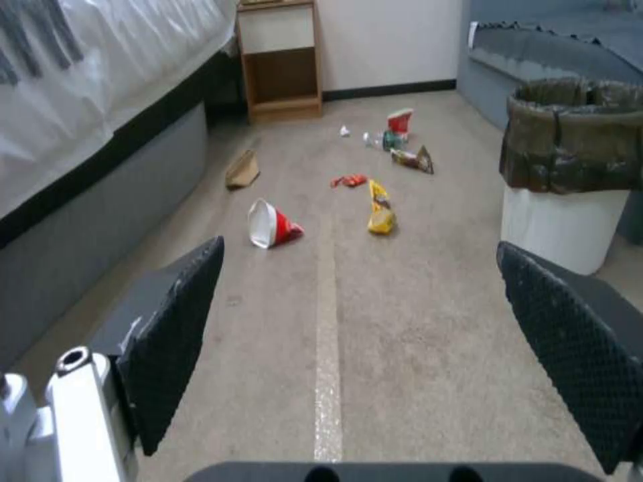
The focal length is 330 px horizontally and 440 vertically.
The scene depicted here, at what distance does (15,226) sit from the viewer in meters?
0.54

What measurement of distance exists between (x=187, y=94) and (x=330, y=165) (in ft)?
1.79

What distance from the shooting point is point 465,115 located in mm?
1577

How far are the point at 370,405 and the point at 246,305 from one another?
1.005 ft

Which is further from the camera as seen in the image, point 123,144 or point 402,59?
point 402,59

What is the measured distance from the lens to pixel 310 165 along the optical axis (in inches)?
48.86

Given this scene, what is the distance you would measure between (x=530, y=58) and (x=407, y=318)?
0.92 meters

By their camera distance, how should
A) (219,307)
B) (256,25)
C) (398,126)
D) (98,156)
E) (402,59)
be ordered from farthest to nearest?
(402,59)
(256,25)
(398,126)
(98,156)
(219,307)

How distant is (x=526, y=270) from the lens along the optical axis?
10.5 centimetres

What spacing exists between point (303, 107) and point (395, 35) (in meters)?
0.64

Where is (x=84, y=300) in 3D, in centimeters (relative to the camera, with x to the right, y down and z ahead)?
(-53.5, 9.3, 73.3)

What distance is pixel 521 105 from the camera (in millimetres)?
615

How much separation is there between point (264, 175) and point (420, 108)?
3.181ft

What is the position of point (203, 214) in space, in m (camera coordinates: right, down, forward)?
(-0.360, -0.069, 1.005)

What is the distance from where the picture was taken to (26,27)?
52.8 centimetres

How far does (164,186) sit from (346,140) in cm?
75.1

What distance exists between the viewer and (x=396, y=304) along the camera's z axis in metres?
0.64

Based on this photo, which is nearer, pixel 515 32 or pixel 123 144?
pixel 123 144

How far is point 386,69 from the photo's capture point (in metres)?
1.94

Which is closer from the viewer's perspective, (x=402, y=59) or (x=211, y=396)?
(x=211, y=396)

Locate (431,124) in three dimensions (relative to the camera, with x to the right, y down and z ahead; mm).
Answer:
(502, -412, 1505)

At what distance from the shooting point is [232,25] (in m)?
1.46

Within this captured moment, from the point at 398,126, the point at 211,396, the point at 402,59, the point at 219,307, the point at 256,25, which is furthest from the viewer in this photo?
the point at 402,59
